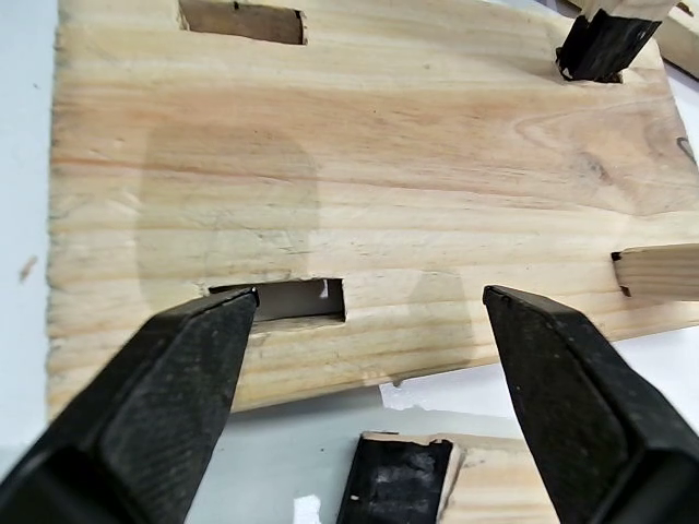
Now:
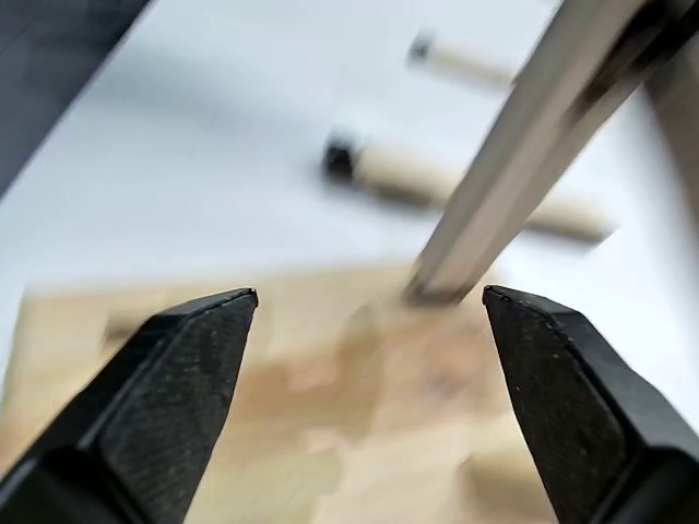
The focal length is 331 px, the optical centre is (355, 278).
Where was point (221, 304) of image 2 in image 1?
on the gripper
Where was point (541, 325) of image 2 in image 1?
on the gripper
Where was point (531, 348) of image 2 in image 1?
on the gripper
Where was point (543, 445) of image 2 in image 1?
on the gripper
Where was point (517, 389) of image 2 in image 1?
on the gripper
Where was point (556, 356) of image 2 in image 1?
on the gripper
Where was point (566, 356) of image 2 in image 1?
on the gripper
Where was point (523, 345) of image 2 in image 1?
on the gripper
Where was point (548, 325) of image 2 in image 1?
on the gripper
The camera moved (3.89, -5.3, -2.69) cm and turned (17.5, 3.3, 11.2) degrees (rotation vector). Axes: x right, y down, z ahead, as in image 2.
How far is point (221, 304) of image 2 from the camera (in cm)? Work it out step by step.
Match in image 1: it moves with the camera, so can't triangulate
Depth ≈ 8.3 cm
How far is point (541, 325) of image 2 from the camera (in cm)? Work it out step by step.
Match in image 1: it moves with the camera, so can't triangulate
Depth ≈ 7.1 cm
